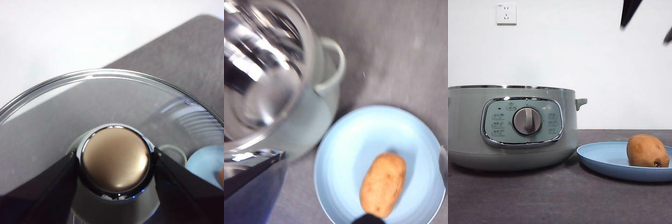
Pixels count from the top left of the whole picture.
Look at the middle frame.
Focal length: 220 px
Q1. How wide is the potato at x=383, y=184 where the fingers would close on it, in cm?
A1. 5.4 cm

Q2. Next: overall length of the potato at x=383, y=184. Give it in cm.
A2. 8.8 cm

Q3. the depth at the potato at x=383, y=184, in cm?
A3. 29.5 cm

